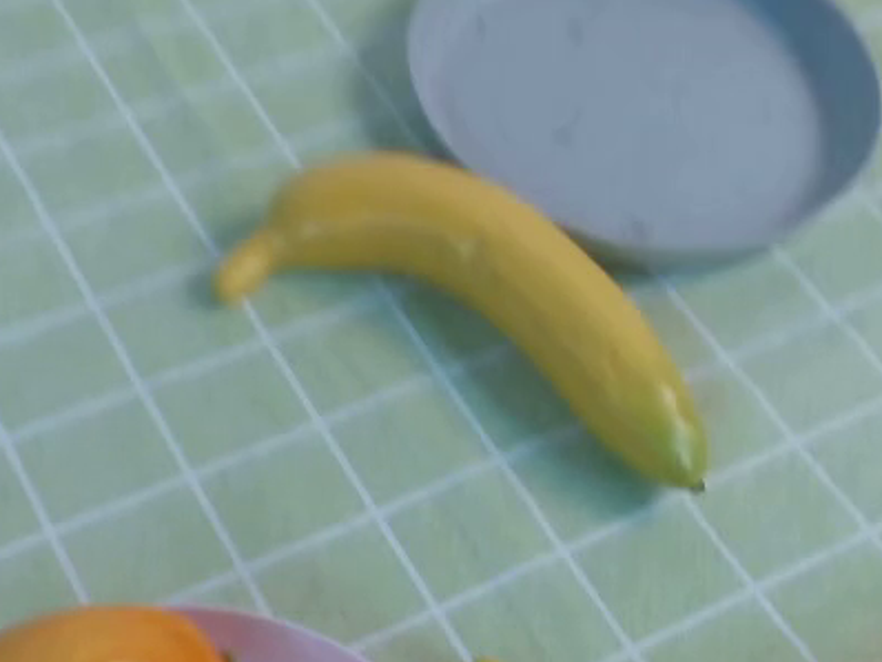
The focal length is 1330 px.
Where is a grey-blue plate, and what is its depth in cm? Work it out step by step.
Location: (679, 105)
Endpoints: (426, 112), (880, 112)
Size in pixels = 880 - 426 = 454 px
Real size ~ 17.0 cm
Depth = focal length * real size / size in pixels = 1330 * 17.0 / 454 = 49.8 cm
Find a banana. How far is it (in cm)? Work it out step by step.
Location: (393, 211)
Endpoints: (271, 205), (678, 374)
Size in pixels = sqrt((678 - 271)**2 + (374 - 205)**2) = 441 px
Real size ~ 15.0 cm
Depth = focal length * real size / size in pixels = 1330 * 15.0 / 441 = 45.2 cm
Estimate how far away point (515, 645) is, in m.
0.40
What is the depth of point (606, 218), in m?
0.49
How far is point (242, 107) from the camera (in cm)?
51.3
